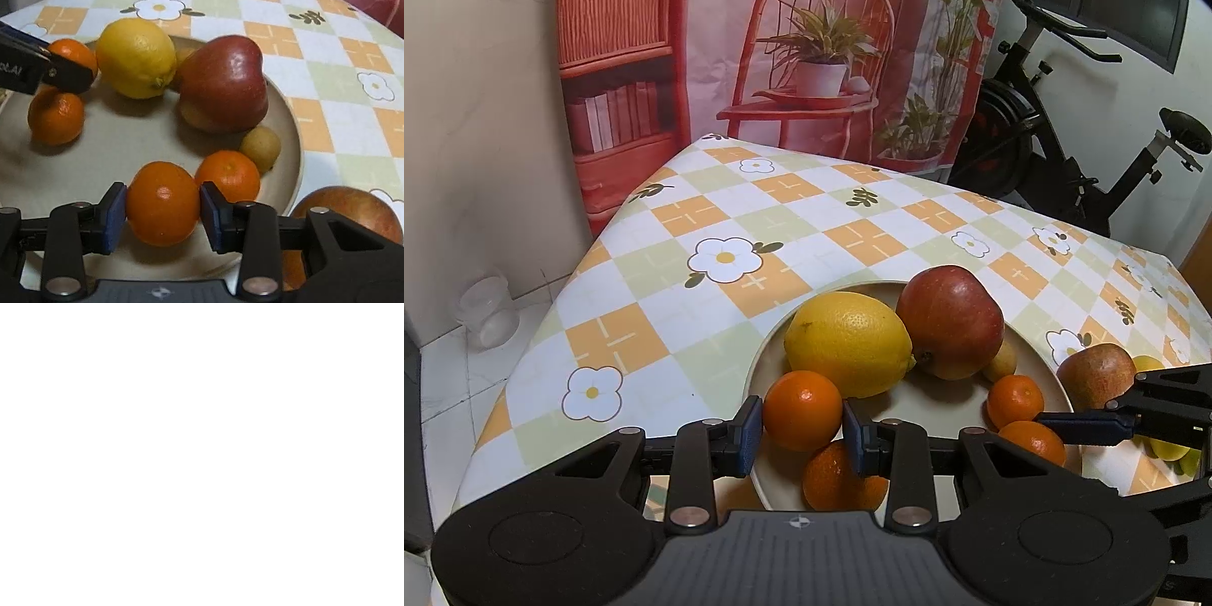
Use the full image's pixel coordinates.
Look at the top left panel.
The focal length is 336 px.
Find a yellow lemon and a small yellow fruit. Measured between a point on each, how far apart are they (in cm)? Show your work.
Yellow lemon: at (137, 58), depth ≈ 20.9 cm
Small yellow fruit: at (261, 145), depth ≈ 18.9 cm
Gap in the image plane ≈ 9.0 cm
Depth gap = 20.9 − 18.9 = 2.0 cm
Distance = √(gap in the image plane² + depth gap²) = √(9.0² + 2.0²) = 9.2 cm
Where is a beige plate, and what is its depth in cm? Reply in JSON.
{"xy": [118, 152], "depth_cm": 21.1}
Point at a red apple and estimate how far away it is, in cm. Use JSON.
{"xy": [224, 92], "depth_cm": 18.5}
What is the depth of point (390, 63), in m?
0.297
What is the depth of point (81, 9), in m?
0.344
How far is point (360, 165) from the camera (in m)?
0.209
